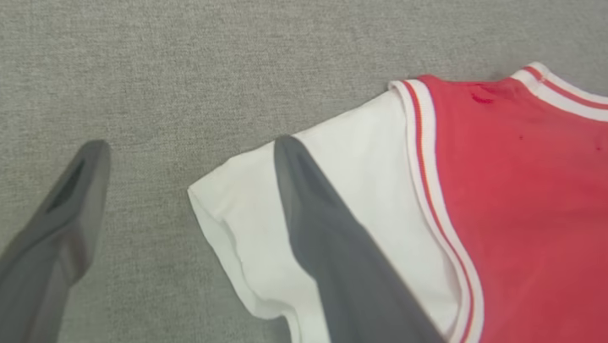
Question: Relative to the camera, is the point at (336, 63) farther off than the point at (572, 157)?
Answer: No.

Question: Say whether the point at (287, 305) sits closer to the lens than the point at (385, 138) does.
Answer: Yes.

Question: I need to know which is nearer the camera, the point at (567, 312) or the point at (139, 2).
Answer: The point at (139, 2).

